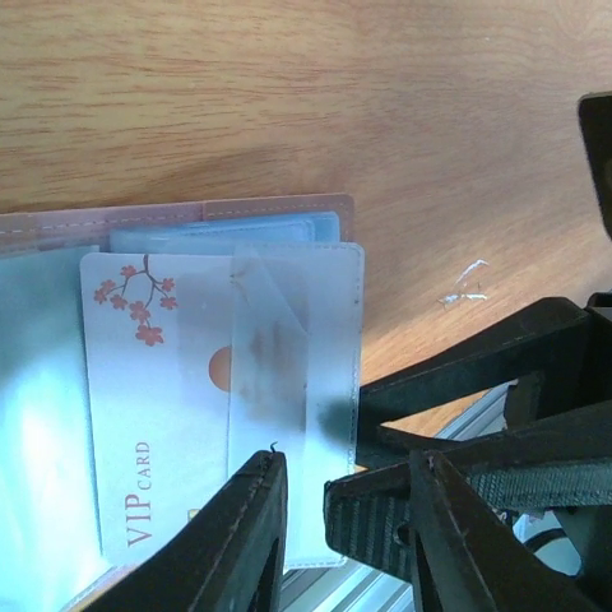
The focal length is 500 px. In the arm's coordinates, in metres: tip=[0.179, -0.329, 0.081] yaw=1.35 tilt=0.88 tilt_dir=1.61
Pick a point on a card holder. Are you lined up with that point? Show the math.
Card holder: at (15, 427)
Going straight down, the gripper lands at: (200, 400)
Offset right in the image: about -0.037 m
Offset up in the image: about 0.001 m
Image right, in the arm's axes = (cos(yaw), sin(yaw)) = (cos(1.35), sin(1.35)) = (0.219, 0.976)
Image up, in the arm's axes = (-sin(yaw), cos(yaw)) = (-0.976, 0.219)
Move = offset right * image right + offset up * image up = -0.037 * (0.219, 0.976) + 0.001 * (-0.976, 0.219) = (-0.009, -0.036) m
Goal = tip + move = (0.179, -0.329) + (-0.009, -0.036) = (0.170, -0.365) m
Length of the move = sqrt((-0.009)^2 + (-0.036)^2) = 0.037 m
Lined up (within 0.02 m)? 0.037 >= 0.02, so no
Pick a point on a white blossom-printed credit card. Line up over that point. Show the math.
White blossom-printed credit card: at (158, 321)
Going straight down, the gripper lands at: (200, 400)
Offset right in the image: about -0.007 m
Offset up in the image: about 0.021 m
Image right, in the arm's axes = (cos(yaw), sin(yaw)) = (cos(1.35), sin(1.35)) = (0.219, 0.976)
Image up, in the arm's axes = (-sin(yaw), cos(yaw)) = (-0.976, 0.219)
Move = offset right * image right + offset up * image up = -0.007 * (0.219, 0.976) + 0.021 * (-0.976, 0.219) = (-0.022, -0.002) m
Goal = tip + move = (0.179, -0.329) + (-0.022, -0.002) = (0.157, -0.331) m
Length of the move = sqrt((-0.022)^2 + (-0.002)^2) = 0.022 m
Already lined up (within 0.02 m)? 0.022 >= 0.02, so no
